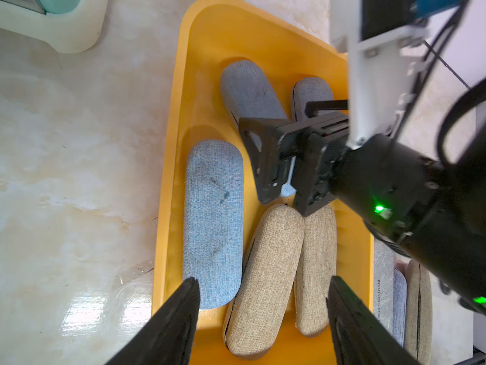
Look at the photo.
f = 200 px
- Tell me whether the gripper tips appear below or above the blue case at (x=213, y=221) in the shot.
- below
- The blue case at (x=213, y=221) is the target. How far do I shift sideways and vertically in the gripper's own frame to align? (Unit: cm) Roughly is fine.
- 4 cm to the left, 4 cm down
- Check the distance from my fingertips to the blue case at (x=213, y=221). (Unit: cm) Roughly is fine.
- 11 cm
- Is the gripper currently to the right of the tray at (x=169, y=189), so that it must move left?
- yes
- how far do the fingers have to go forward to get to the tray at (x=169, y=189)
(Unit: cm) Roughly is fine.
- 7 cm
